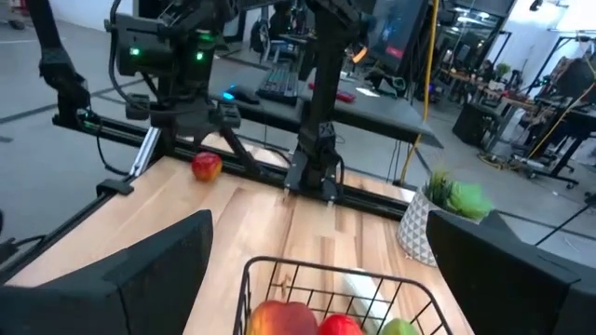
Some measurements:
If the items were listed from top to bottom as they appear in the image, would the red fruit seen at column 280, row 317 come after the apple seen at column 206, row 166?
yes
Which half of the photo should I crop off to keep the apple, left or right?
right
Working up from the photo's lower edge, would the red fruit seen at column 280, row 317 be met later than the apple?
no
